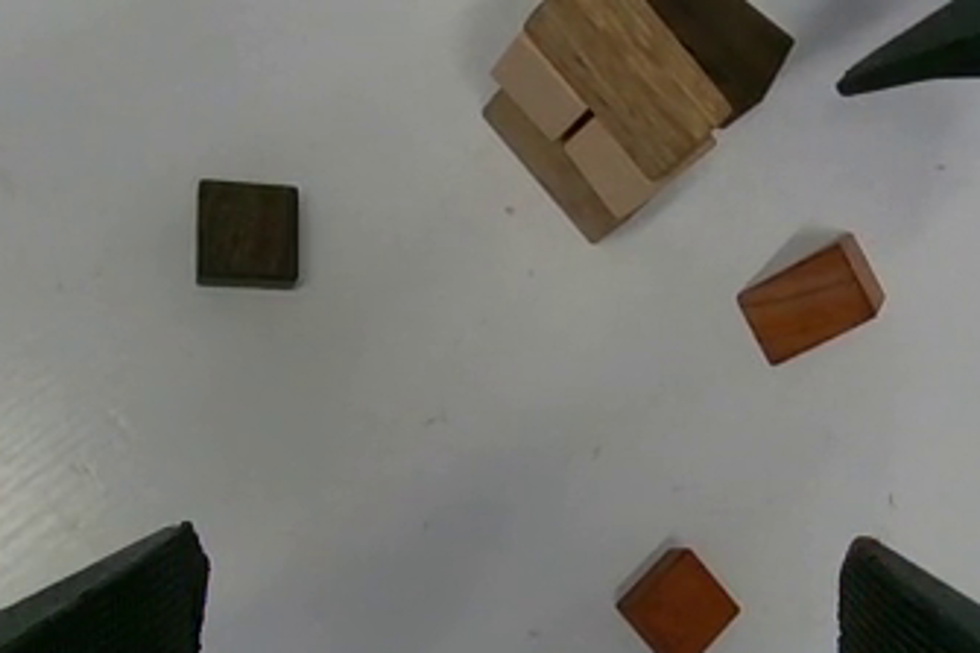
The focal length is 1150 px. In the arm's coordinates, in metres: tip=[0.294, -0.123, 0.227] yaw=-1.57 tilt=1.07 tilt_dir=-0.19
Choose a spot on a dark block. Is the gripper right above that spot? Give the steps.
Dark block: at (250, 221)
Going straight down, the gripper lands at: (311, 575)
Offset right in the image ≈ -0.026 m
Offset up in the image ≈ 0.106 m
Image right, in the arm's axes = (cos(yaw), sin(yaw)) = (cos(-1.57), sin(-1.57)) = (0.001, -1.000)
Image up, in the arm's axes = (-sin(yaw), cos(yaw)) = (1.000, 0.001)
Move = offset right · image right + offset up · image up = -0.026 · (0.001, -1.000) + 0.106 · (1.000, 0.001) = (0.106, 0.026) m
New position = tip + move = (0.294, -0.123) + (0.106, 0.026) = (0.400, -0.097) m
Length of the move = √(0.106² + 0.026²) = 0.109 m
Lined up (within 0.02 m)? 0.109 ≥ 0.02, so no
